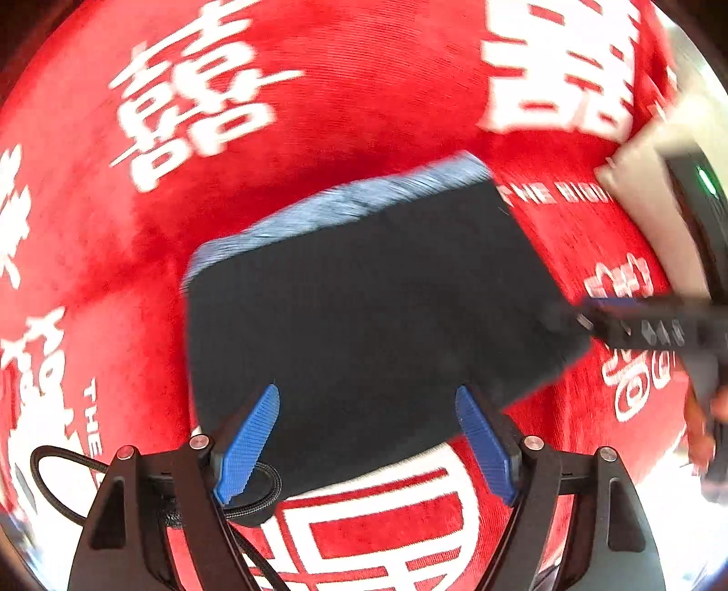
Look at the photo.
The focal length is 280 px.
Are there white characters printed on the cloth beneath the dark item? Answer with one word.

Yes

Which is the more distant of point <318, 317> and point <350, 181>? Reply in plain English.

Between point <318, 317> and point <350, 181>, the one lying at greater depth is point <350, 181>.

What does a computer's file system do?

Organizes and keeps track of stored files

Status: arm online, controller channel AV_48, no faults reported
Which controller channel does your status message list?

AV_48

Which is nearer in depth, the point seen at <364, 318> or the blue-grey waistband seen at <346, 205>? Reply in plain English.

In this photo, of the point seen at <364, 318> and the blue-grey waistband seen at <346, 205>, the one closer to the camera is the point seen at <364, 318>.

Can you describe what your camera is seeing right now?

A folded dark fabric item with a blue-grey edge lies on a red cloth with white characters, with blue-padded gripper fingers in front and another dark device reaching in from the right.

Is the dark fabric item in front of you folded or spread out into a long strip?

Folded into a compact shape

